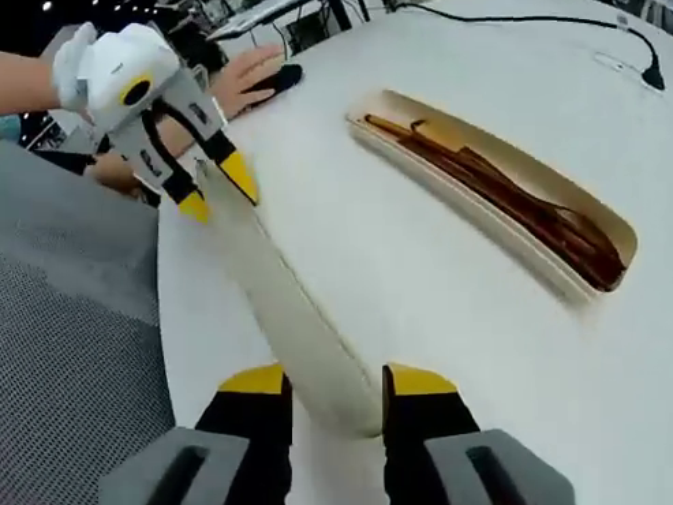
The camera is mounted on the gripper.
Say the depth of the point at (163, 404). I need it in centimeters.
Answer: 19.0 centimeters from the camera.
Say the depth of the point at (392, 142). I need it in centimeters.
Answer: 20.4 centimeters from the camera.
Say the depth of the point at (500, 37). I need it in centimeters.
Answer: 26.9 centimeters from the camera.
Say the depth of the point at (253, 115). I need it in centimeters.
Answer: 36.7 centimeters from the camera.
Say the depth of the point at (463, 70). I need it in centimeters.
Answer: 24.8 centimeters from the camera.
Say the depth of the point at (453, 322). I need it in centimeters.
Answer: 13.5 centimeters from the camera.
